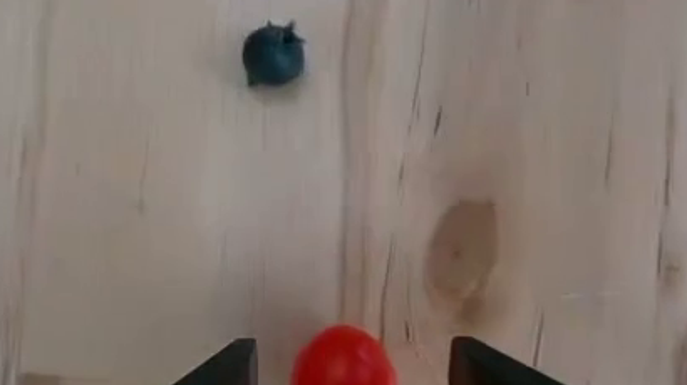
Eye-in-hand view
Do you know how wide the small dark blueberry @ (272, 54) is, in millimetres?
Around 15 mm, I'd say.
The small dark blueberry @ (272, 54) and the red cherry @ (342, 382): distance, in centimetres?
Estimated: 7.7 cm.
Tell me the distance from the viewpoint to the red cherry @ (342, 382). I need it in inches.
4.4 in, roughly.
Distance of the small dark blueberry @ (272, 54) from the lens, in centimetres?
Estimated at 12.8 cm.
